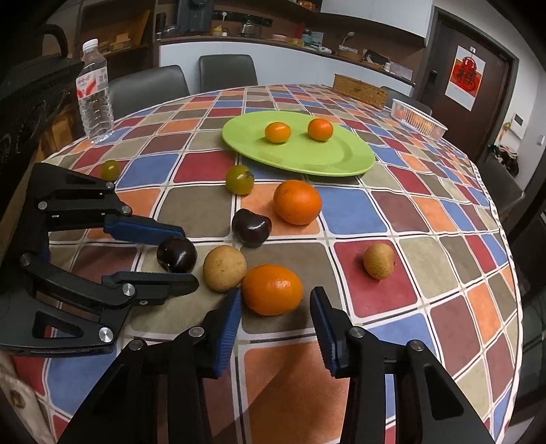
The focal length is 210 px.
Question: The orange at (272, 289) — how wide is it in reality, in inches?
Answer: 1.4 in

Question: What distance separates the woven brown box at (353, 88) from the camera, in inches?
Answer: 29.0 in

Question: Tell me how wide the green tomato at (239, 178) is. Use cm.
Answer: 2.6 cm

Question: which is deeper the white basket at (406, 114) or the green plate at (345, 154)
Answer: the white basket

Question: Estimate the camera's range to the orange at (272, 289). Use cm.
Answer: 11.1 cm

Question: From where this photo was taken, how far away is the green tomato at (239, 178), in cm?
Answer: 18.2 cm

